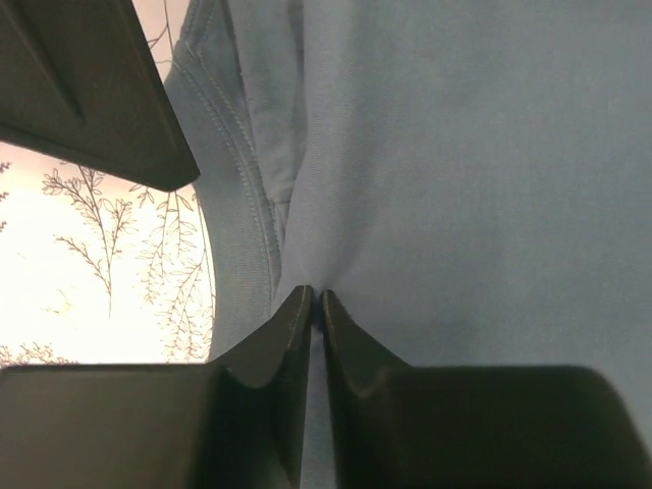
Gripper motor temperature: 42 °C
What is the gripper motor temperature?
The gripper motor temperature is 42 °C.

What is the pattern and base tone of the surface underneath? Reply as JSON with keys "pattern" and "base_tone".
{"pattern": "leafy plant sprigs", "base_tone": "pale"}

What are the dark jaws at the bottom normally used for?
They are used for gripping and picking things up.

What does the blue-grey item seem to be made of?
Woven fabric

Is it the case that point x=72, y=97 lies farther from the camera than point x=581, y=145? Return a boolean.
false

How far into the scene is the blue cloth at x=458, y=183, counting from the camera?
15.1 cm

